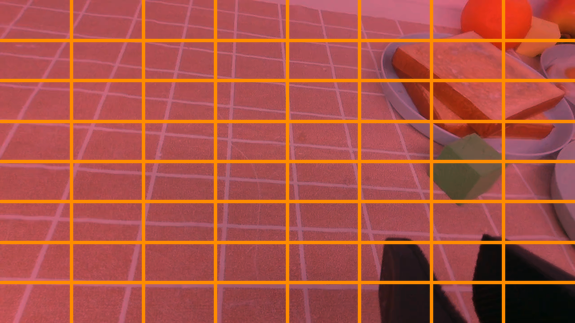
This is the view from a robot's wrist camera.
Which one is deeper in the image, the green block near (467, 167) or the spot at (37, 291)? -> the green block near (467, 167)
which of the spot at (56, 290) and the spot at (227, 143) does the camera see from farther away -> the spot at (227, 143)
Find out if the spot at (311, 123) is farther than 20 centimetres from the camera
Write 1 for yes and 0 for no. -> 1
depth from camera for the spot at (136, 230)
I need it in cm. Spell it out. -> twenty-four centimetres
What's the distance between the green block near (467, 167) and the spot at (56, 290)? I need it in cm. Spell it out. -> twenty-six centimetres
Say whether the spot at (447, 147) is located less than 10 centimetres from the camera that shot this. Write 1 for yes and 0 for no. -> 0
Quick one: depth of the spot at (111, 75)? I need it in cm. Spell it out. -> thirty-three centimetres
